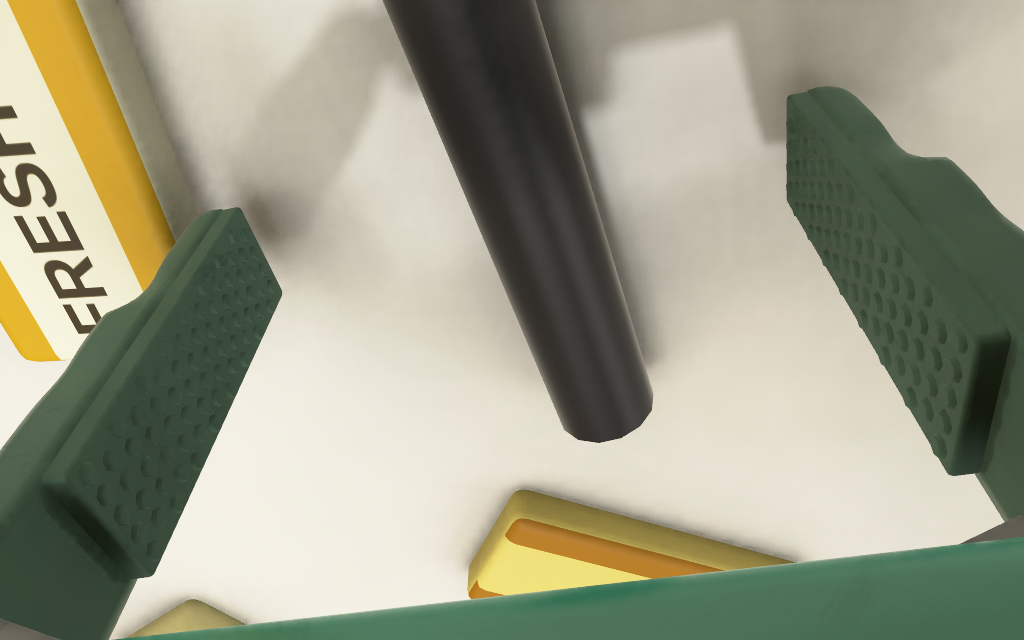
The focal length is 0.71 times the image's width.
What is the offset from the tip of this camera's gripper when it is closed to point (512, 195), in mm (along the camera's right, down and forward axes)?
(0, 0, -12)

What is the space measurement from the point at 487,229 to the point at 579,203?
0.018m

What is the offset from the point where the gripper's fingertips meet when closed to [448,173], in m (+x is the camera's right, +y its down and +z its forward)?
(-0.013, -0.008, 0.010)

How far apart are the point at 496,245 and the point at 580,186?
2.0 cm

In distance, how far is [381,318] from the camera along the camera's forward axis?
0.582ft

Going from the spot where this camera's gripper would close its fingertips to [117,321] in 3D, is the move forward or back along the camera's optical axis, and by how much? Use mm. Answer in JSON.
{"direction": "back", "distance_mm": 27}

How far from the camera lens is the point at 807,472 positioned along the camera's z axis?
0.683 feet

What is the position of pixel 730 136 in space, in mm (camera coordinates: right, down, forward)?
(44, -37, 148)

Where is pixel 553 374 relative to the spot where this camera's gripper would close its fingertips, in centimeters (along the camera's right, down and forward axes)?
(0.9, 3.5, 1.7)

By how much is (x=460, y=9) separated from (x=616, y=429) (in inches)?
3.85

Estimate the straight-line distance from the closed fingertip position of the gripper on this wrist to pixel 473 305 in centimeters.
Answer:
3.7

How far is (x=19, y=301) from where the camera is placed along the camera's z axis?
15.8 cm

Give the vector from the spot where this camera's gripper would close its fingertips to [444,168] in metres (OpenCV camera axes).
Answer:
(-0.014, -0.009, 0.009)

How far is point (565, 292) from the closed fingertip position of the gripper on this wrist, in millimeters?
21

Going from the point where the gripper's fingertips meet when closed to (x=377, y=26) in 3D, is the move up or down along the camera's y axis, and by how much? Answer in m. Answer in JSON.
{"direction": "up", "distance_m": 0.032}

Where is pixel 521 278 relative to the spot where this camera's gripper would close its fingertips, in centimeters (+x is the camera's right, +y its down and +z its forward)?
(0.2, 1.5, 0.1)

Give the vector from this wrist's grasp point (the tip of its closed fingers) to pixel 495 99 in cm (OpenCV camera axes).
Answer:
(-0.2, -1.4, -2.3)

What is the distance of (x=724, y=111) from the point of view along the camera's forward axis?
0.476ft

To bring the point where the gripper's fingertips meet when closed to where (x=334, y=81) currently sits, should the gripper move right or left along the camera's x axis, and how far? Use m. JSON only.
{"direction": "left", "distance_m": 0.034}

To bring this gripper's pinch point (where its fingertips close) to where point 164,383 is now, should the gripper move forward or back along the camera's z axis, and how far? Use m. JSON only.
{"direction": "back", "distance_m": 0.033}
